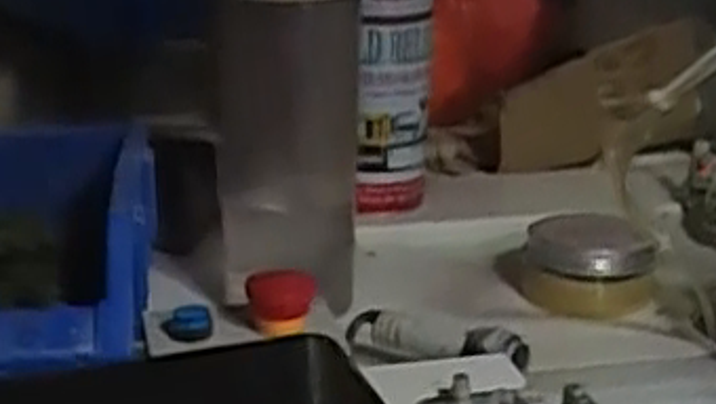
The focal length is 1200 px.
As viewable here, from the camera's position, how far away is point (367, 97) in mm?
679

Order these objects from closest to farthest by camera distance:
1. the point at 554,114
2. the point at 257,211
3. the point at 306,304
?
1. the point at 306,304
2. the point at 257,211
3. the point at 554,114

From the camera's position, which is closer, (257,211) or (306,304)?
(306,304)

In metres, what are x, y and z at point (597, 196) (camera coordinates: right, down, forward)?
(0.155, -0.003, 0.794)

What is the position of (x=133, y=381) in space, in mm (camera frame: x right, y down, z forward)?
(-82, 66, 432)

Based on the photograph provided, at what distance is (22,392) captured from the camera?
17.50 inches

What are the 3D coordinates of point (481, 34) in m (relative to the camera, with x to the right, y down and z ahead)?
(0.074, -0.101, 0.746)

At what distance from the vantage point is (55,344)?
0.49 meters

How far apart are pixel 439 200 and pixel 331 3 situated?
0.25m

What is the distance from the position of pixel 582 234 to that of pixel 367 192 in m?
0.13

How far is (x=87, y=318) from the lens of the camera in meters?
0.50

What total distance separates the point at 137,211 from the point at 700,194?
1.116 ft

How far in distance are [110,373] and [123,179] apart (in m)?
0.13

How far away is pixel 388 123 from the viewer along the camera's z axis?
67.2 centimetres

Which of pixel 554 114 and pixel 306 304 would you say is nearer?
pixel 306 304

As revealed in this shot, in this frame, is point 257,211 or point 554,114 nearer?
point 257,211

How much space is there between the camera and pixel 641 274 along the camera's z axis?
0.60 meters

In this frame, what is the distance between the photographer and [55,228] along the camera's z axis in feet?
1.82

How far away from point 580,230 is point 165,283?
22.1 cm

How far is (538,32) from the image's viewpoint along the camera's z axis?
820mm

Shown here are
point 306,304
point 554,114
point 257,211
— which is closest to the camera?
point 306,304

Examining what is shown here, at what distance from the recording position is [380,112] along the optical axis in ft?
2.21
